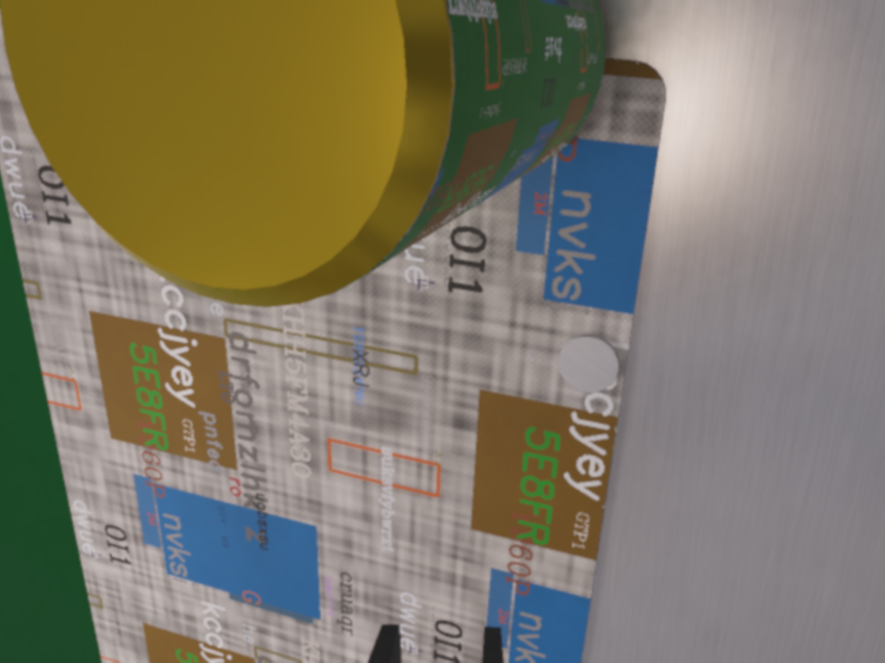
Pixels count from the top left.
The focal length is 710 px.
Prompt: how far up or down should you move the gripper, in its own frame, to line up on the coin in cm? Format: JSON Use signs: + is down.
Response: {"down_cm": -0.8}

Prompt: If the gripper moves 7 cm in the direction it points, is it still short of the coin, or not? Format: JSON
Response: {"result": true}

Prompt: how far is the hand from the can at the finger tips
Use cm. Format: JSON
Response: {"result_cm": 8.8}

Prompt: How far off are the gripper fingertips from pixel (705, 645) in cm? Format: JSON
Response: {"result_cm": 16.4}

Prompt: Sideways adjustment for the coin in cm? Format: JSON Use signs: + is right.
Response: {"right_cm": 3.5}

